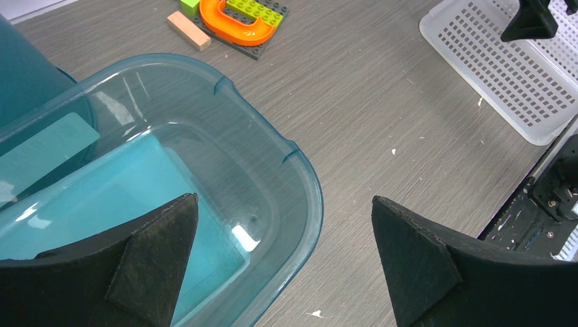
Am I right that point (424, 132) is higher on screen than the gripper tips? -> Yes
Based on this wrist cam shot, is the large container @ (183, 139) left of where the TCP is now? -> Yes
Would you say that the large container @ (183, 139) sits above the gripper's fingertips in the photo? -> Yes
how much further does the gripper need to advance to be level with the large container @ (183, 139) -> About 18.3 centimeters
